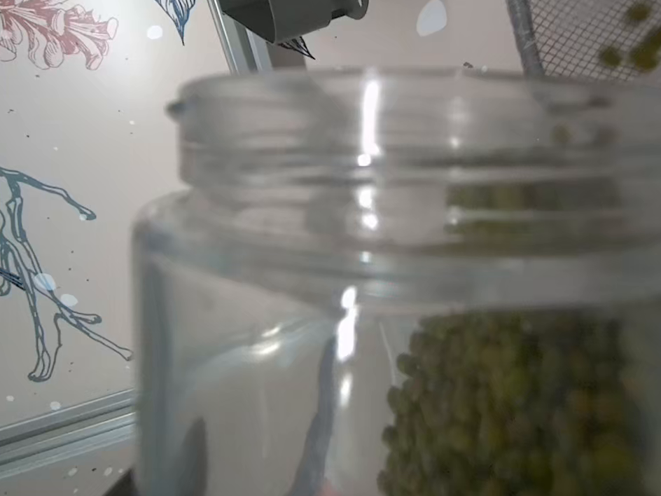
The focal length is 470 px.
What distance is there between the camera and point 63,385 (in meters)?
0.634

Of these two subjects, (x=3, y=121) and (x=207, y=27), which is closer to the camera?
(x=207, y=27)

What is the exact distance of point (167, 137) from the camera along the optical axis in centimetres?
47.1

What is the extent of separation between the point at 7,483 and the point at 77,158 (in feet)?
1.269

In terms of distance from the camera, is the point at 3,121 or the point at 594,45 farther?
the point at 3,121

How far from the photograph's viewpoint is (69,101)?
0.443 m

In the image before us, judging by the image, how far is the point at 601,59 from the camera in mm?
178

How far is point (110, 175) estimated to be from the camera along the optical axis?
0.489m

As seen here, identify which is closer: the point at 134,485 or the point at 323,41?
the point at 134,485

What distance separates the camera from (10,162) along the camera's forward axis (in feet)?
1.551

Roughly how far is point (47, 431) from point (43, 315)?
15.4 centimetres

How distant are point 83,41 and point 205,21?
101mm

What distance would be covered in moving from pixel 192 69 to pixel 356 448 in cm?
42.0

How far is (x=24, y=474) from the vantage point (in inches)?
25.32

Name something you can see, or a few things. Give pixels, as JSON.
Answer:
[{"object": "clear lidless jar", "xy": [425, 272]}]

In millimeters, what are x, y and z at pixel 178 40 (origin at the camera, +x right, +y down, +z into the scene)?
(-133, -173, 419)

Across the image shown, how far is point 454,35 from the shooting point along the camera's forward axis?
17.14 inches

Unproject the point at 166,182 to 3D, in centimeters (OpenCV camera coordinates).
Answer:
(-16.1, -6.5, 49.9)
